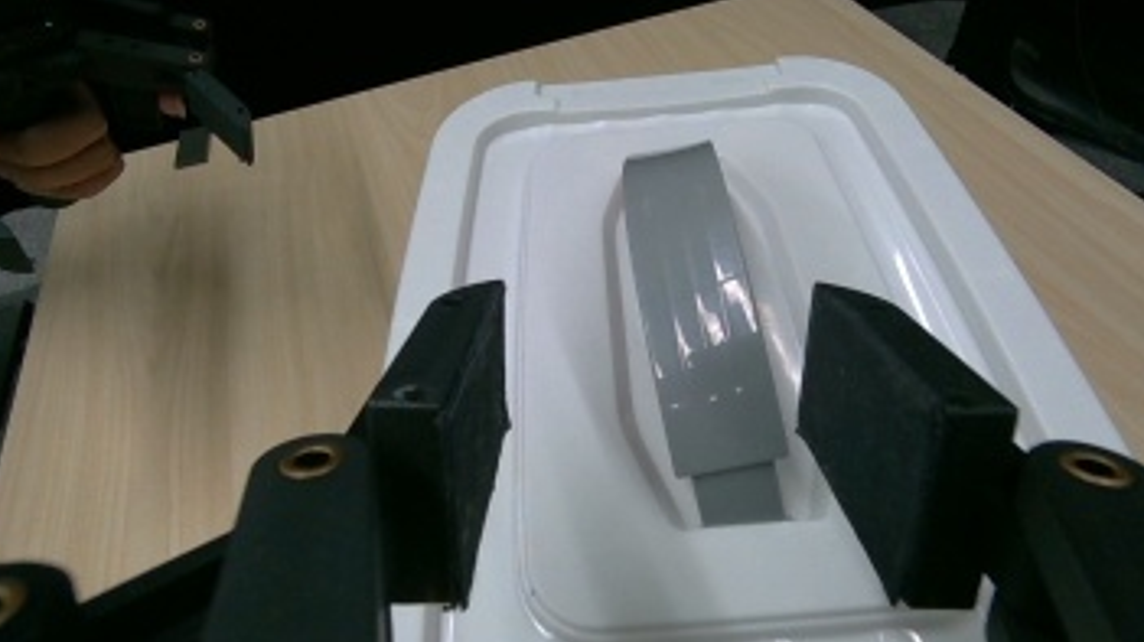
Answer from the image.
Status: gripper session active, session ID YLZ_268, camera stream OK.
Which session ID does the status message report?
The session ID is YLZ_268.
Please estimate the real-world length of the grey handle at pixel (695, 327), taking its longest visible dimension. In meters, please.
Roughly 0.092 m at its longest.
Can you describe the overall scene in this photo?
A white plastic lid with rounded corners and a grey handle lies on a light wood-grain table, seen between two black gripper jaws. At the upper left, a hand holds another dark gripper-like device. The background beyond the table is mostly dark.
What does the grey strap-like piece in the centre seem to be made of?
Shiny plastic
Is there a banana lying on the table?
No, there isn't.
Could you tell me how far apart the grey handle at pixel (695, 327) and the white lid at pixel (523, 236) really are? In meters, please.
Estimated: 0.079 m.
